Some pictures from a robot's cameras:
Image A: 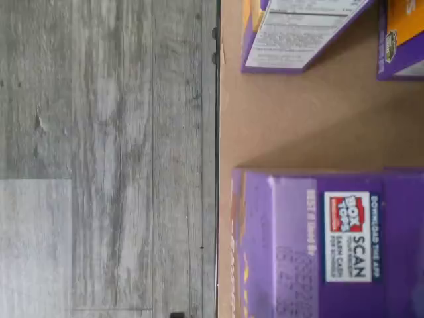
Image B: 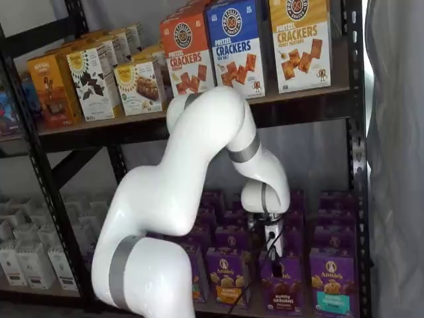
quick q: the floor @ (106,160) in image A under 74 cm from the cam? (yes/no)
yes

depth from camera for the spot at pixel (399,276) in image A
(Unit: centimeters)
11

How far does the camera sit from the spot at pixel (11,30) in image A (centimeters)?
38

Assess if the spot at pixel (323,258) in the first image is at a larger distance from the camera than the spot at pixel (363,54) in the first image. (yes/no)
no

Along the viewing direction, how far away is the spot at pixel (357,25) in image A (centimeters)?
31

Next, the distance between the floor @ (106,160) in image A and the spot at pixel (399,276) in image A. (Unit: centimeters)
31

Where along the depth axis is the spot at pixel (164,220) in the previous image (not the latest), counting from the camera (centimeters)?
38

